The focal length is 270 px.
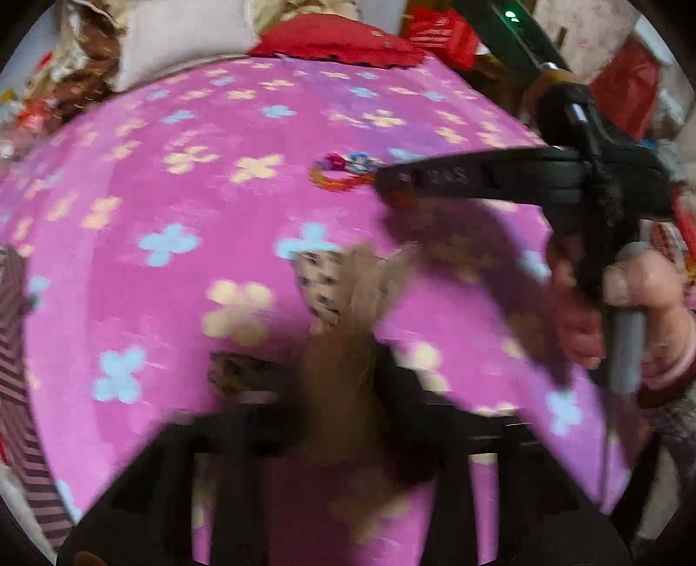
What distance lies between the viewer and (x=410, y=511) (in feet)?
0.31

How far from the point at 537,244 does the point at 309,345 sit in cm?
22.6

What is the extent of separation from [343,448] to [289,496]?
37 millimetres

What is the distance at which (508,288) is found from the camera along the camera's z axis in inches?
6.75

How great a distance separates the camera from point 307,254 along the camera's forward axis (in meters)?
0.16

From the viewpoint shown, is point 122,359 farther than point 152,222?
No

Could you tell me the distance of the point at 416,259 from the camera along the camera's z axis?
170 millimetres

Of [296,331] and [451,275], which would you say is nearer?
[296,331]

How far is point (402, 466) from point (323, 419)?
4.7cm

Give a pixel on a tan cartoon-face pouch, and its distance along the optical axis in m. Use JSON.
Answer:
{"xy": [335, 296], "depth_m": 0.142}

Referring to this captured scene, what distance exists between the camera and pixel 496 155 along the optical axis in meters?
0.07

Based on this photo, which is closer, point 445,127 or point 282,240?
point 282,240

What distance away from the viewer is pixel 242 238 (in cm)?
15.8

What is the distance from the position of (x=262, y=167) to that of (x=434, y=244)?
5.72 inches

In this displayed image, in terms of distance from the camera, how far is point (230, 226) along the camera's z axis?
0.16 meters

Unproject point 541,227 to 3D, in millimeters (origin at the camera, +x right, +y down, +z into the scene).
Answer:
(207, -61, 221)

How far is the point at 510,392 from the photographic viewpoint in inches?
5.24

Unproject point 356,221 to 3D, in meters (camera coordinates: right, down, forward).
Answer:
(0.009, -0.043, 0.178)
